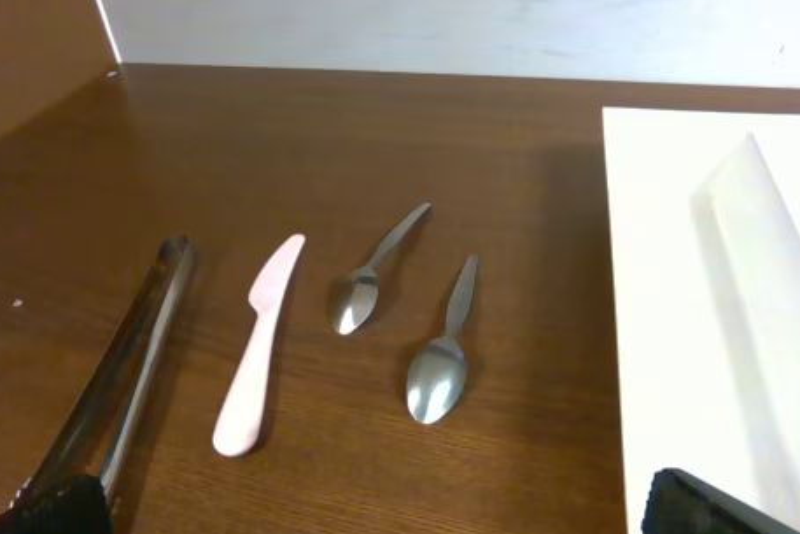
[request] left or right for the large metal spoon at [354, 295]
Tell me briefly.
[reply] Left!
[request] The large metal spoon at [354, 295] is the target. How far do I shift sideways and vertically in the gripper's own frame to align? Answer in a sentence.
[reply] Aligning the claw with the large metal spoon at [354, 295] in the gripper frame takes 1.5 centimetres to the left and 6.7 centimetres down.
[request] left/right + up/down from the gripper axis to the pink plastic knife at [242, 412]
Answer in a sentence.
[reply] Move 6.7 centimetres to the left and 9.7 centimetres down.
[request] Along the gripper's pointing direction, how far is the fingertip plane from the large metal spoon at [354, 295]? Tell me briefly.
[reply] Around 22.3 centimetres to go.
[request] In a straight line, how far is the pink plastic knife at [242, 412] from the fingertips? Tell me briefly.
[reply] Around 19.4 centimetres, I'd say.
